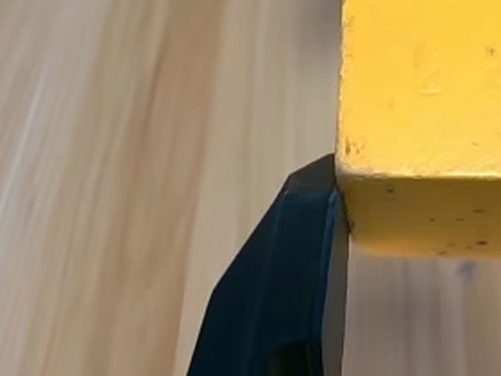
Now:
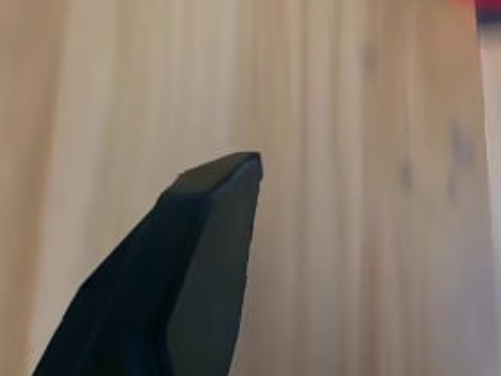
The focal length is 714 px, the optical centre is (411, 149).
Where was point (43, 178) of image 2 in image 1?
out of view
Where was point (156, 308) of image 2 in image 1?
on the gripper
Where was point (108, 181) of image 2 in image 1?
out of view
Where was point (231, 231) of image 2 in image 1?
on the gripper
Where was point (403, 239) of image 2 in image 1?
out of view
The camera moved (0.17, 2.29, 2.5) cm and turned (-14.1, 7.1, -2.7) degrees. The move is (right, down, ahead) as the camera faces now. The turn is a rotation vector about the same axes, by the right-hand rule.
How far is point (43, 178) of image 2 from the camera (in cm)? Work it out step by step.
Match in image 1: out of view, so can't triangulate
Estimated depth ≈ 21.6 cm
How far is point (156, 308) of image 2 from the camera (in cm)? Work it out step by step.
Match in image 1: it moves with the camera, so can't triangulate
Estimated depth ≈ 8.0 cm
